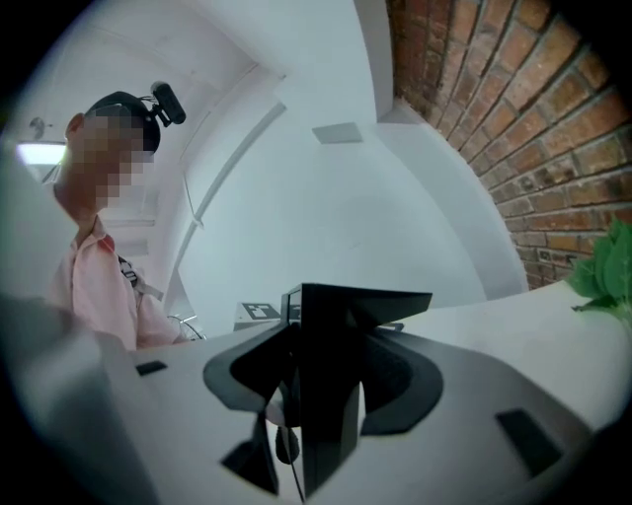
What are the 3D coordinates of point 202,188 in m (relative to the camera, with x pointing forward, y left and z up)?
(1.105, 1.061, 0.549)

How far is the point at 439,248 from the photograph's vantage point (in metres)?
0.558

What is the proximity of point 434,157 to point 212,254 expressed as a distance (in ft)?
5.281

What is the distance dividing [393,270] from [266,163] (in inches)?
39.47

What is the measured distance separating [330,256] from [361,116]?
68.0 centimetres

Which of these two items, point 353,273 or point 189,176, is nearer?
point 353,273

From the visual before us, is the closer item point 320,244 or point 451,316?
point 451,316

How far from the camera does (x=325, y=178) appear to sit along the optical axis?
29.43 inches

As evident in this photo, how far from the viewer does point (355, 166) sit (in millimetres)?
685

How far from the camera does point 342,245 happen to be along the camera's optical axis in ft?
2.418

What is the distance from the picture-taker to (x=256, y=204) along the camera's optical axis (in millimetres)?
930

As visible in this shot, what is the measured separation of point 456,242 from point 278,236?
0.920 meters

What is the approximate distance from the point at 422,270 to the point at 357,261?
11.97 inches

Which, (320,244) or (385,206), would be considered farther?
(320,244)

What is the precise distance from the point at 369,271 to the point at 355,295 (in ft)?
2.126

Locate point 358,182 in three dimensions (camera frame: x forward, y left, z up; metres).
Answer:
(0.685, -0.197, 0.325)

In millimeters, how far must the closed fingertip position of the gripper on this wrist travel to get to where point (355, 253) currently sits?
636

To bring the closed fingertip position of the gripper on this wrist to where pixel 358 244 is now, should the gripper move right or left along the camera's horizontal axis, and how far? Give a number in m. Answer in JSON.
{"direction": "right", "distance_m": 0.200}

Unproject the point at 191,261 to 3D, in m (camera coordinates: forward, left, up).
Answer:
(1.350, 1.418, -0.146)

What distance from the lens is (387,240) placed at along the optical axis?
0.652m

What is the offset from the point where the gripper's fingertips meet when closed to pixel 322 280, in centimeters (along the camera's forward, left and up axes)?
(67.9, -2.5, -11.8)

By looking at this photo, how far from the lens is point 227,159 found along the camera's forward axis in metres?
0.959

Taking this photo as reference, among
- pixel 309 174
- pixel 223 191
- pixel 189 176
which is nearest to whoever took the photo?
pixel 309 174

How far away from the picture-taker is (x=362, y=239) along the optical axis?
696mm

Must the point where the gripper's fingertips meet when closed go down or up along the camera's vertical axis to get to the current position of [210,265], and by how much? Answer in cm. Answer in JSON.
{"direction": "down", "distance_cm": 10.4}

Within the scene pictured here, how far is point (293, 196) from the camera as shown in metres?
0.824

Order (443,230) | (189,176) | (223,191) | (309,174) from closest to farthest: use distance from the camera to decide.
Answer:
(443,230), (309,174), (223,191), (189,176)
